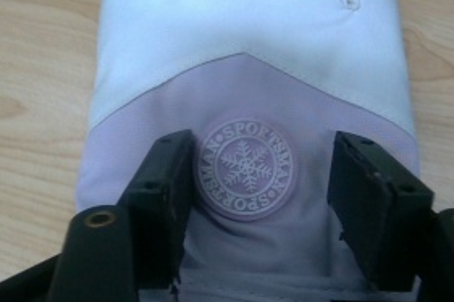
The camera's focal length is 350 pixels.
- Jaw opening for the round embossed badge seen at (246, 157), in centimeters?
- 2.5 cm
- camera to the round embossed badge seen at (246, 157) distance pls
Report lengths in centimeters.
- 8.9 cm
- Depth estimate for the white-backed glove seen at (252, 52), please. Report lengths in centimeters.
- 10.5 cm
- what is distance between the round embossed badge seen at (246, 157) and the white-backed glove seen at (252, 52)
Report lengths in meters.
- 0.035 m
